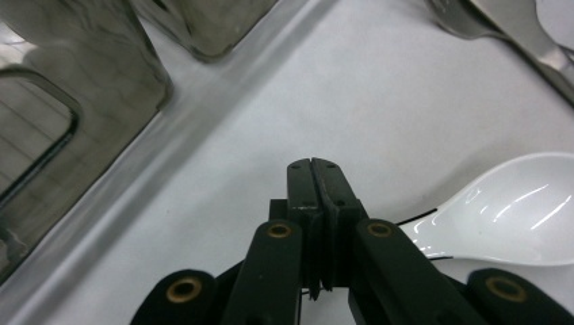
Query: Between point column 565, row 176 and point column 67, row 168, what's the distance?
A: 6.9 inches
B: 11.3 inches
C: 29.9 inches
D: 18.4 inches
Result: A
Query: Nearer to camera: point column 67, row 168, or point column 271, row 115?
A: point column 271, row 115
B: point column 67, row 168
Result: B
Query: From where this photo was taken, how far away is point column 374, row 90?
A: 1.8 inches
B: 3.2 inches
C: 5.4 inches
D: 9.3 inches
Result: C
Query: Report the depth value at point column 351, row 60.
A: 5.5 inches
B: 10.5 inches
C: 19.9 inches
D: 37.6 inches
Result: A
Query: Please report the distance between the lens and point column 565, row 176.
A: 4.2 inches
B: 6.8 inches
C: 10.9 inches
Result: A
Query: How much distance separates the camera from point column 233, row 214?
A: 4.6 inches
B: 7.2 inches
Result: A
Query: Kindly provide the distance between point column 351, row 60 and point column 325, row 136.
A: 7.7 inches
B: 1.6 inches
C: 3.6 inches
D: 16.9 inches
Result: B
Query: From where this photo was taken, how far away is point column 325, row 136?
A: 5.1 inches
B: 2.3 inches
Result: A
